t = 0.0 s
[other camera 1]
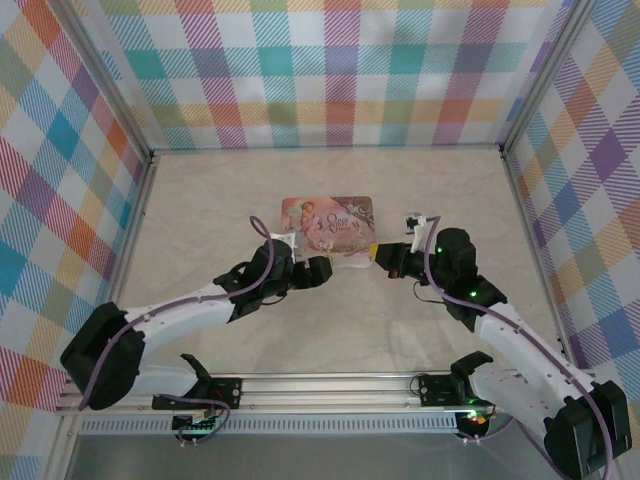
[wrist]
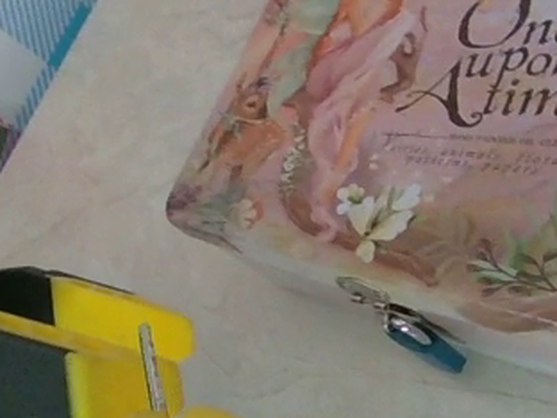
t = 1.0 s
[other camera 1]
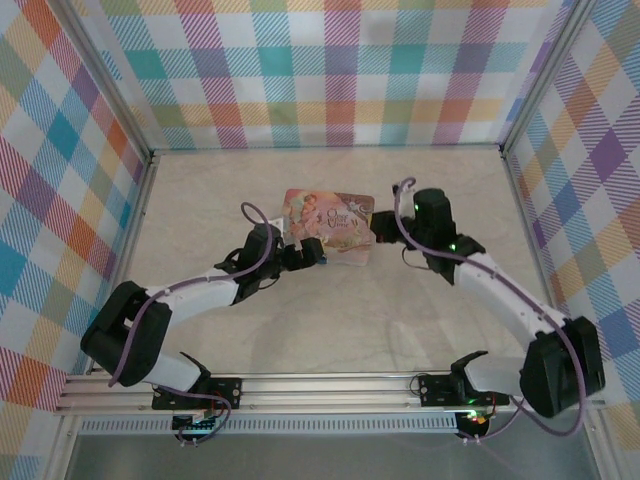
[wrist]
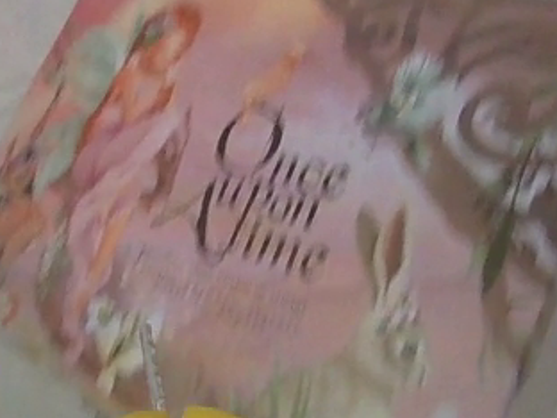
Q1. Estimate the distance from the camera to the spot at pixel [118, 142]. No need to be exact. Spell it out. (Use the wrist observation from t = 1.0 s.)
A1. twenty-nine centimetres

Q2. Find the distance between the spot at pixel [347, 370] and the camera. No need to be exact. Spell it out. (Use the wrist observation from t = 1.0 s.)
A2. twenty-one centimetres

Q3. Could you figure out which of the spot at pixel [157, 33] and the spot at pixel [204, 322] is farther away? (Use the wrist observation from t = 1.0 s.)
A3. the spot at pixel [157, 33]

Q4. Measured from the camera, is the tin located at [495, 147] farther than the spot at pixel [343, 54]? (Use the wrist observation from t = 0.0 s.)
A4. no

